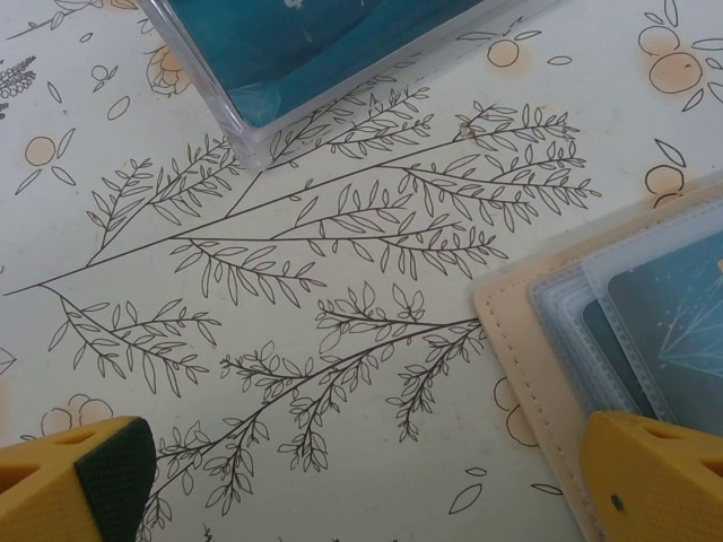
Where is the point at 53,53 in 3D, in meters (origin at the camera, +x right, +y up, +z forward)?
(-0.092, 0.066, 0.133)

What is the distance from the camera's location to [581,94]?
114mm

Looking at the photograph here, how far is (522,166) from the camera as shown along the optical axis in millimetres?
112

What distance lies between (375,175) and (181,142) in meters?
0.055

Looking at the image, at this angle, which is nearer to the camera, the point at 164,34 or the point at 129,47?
the point at 164,34

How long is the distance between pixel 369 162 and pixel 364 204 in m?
0.012

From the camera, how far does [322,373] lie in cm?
10.7

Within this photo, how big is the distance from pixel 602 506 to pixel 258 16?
0.407 feet

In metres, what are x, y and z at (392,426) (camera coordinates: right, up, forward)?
(0.008, -0.036, 0.103)

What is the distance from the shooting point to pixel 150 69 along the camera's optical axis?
12.8 cm

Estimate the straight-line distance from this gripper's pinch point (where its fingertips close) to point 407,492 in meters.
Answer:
0.019

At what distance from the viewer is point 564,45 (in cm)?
11.7

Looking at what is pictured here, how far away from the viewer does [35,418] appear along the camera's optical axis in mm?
113

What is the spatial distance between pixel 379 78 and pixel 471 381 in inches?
3.24

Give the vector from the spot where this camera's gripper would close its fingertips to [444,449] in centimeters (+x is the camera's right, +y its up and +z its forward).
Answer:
(1.8, -0.6, 0.8)

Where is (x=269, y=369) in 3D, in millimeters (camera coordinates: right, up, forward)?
(-21, -24, 109)

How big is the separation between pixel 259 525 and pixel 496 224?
0.299 feet

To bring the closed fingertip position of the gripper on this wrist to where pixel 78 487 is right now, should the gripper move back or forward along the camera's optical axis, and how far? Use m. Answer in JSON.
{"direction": "back", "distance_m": 0.022}

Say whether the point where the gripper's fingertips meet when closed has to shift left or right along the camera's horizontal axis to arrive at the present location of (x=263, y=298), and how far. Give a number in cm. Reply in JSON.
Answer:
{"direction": "left", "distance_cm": 2.5}

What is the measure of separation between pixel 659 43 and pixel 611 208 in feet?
0.155

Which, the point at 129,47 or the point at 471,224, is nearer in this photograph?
the point at 471,224

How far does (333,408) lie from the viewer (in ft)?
0.346

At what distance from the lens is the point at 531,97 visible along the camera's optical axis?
115mm

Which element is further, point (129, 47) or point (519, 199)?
point (129, 47)

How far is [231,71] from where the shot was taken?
10.1 centimetres
